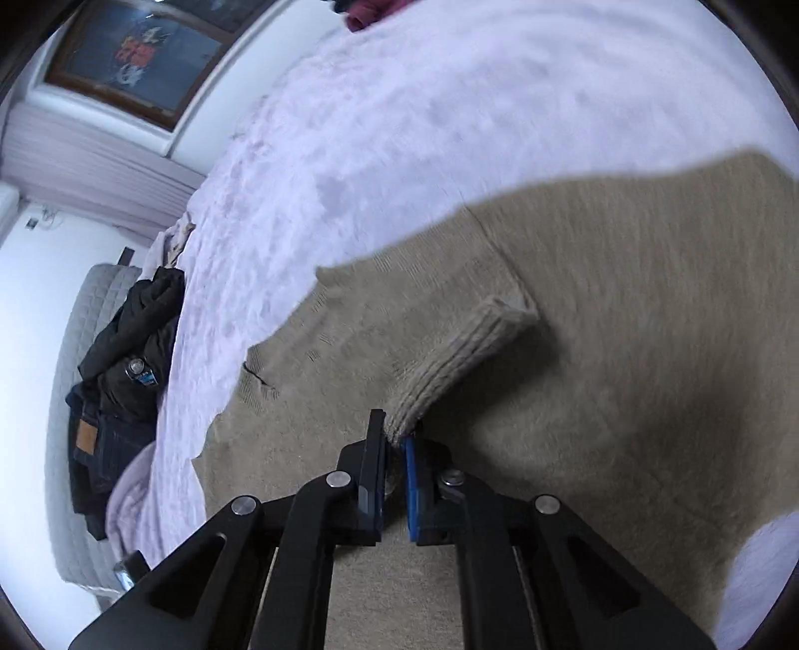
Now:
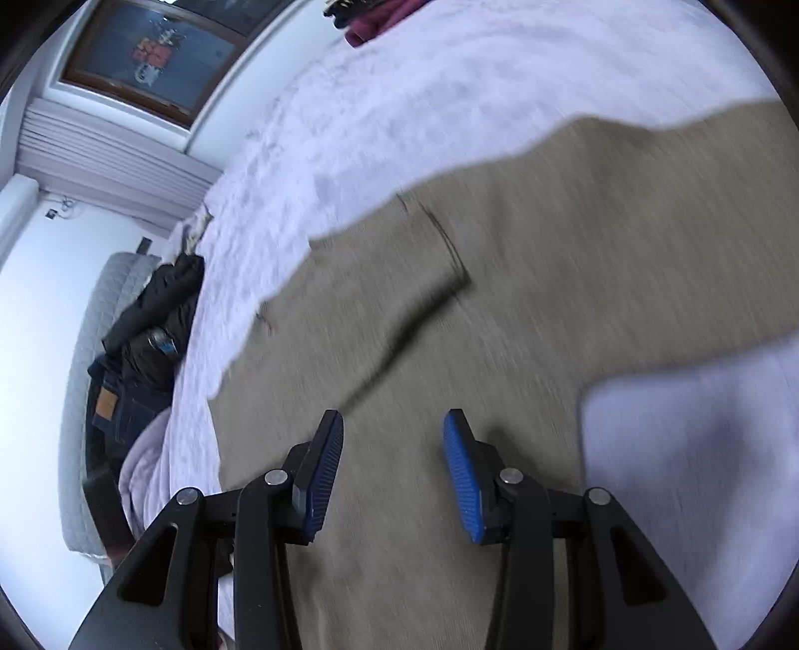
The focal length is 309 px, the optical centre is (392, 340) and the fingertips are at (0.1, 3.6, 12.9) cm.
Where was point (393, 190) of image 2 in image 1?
[451, 198]
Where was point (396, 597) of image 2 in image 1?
out of view
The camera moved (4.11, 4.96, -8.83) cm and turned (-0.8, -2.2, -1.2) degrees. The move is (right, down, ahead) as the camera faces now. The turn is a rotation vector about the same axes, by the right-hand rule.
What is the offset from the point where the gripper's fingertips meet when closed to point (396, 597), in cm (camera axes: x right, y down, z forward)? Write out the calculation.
Same point in image 1: out of view, so can't triangulate
Depth ≈ 14.2 cm
Right of the camera ≈ 0.2 cm
Down from the camera ≈ 15.9 cm
From the fingertips = (right, down, depth) − fingertips = (0.2, 15.9, 14.2) − (0.1, 3.6, 12.9) = (0.1, 12.3, 1.3) cm
Would the fingertips close on that exact spot? no
